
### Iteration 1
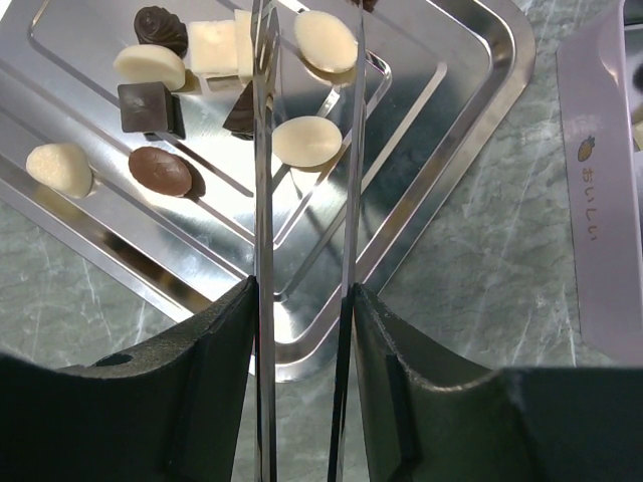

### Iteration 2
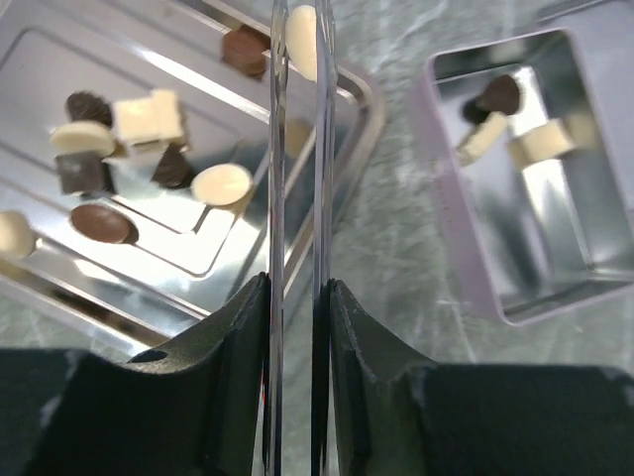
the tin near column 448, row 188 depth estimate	272 mm.
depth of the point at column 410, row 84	308 mm.
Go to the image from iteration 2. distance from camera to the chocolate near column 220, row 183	265 mm.
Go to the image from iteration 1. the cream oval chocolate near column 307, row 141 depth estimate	216 mm.
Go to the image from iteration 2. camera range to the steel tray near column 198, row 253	278 mm.
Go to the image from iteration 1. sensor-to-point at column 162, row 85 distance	216 mm.
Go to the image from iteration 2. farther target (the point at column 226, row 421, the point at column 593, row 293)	The point at column 593, row 293.
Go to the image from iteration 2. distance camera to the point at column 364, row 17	308 mm.
